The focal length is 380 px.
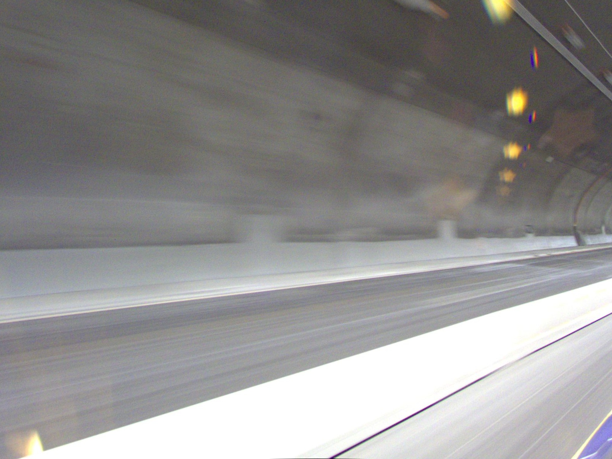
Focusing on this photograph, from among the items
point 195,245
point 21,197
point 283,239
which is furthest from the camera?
point 283,239

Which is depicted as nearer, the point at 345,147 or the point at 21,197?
the point at 21,197

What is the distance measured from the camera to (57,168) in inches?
309

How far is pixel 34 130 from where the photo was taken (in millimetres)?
7486

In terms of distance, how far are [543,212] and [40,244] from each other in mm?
26994

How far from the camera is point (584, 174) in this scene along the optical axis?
25.8m

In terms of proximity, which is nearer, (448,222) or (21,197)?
(21,197)

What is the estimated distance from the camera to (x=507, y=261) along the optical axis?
1641 cm

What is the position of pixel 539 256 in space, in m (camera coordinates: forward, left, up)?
(19.29, -12.12, -1.33)

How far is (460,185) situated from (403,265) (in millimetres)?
6210

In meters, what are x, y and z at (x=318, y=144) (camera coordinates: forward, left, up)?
(11.60, -0.39, 2.50)

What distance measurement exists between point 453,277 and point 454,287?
211 cm

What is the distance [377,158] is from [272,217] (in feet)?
15.3

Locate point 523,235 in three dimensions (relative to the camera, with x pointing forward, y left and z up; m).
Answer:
(22.39, -13.09, -0.32)

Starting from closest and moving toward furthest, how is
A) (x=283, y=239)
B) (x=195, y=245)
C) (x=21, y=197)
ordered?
(x=21, y=197) < (x=195, y=245) < (x=283, y=239)

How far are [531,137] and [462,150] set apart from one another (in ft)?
15.9

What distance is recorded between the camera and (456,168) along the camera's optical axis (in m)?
16.5

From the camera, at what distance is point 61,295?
293 inches

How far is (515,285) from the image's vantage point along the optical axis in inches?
377

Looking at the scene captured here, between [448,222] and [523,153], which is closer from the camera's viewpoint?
[448,222]

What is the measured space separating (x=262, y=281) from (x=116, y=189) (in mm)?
3899

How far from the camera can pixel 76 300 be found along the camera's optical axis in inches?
282

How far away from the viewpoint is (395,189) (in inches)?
573
